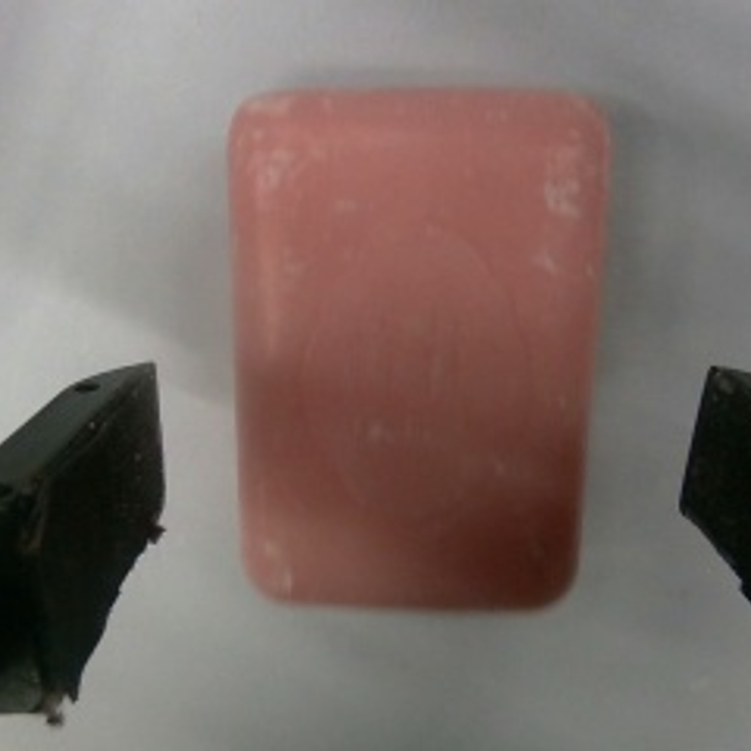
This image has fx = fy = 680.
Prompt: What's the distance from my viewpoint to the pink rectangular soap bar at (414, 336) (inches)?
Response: Approximately 3.7in

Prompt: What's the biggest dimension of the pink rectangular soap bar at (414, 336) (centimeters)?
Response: Approximately 7.4cm

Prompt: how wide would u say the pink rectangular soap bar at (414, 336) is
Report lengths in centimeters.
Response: Approximately 5.1cm

